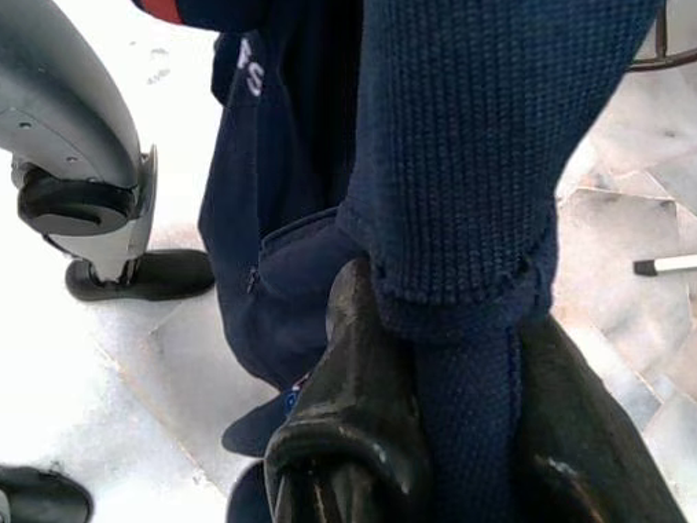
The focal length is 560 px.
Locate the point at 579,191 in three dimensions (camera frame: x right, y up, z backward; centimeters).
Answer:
(39.8, 12.0, -94.6)

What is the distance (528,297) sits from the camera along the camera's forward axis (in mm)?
61

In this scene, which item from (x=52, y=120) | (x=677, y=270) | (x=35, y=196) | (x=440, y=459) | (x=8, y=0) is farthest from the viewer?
(x=677, y=270)

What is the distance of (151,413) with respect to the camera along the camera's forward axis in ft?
2.288

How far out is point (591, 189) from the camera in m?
0.952

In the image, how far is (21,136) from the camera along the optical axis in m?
0.297

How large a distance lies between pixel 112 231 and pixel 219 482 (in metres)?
0.398

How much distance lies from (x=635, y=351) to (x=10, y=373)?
90.2 centimetres

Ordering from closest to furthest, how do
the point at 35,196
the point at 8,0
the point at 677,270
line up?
the point at 8,0 < the point at 35,196 < the point at 677,270

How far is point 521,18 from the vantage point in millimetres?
52

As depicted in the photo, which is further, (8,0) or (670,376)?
(670,376)

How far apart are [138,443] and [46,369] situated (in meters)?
0.146

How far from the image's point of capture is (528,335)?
0.066 metres

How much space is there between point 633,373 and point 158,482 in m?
0.719

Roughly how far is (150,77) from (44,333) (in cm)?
40.1

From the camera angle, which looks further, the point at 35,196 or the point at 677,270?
the point at 677,270

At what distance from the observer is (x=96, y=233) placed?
427 millimetres

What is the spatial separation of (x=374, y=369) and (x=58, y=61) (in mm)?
283

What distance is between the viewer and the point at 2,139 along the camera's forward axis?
11.67 inches

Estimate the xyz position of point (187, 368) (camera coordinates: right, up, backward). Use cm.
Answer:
(-20.8, -13.7, -72.1)

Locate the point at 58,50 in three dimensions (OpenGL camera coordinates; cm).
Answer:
(-14.6, 10.6, -27.1)

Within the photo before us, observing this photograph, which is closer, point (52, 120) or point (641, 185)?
point (52, 120)

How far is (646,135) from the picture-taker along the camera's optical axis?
1007 mm
